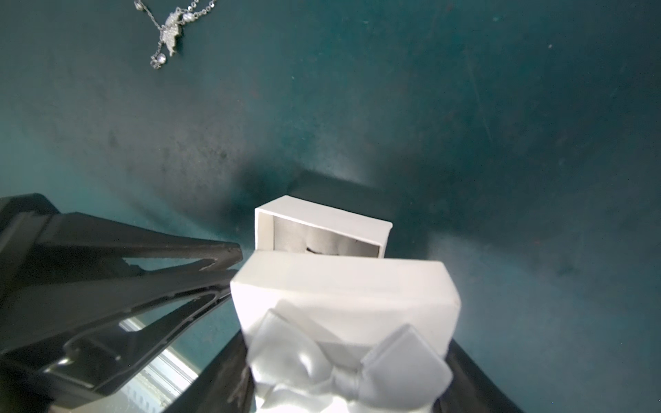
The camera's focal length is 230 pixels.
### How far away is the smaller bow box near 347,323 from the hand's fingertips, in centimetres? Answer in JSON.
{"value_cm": 3.4}

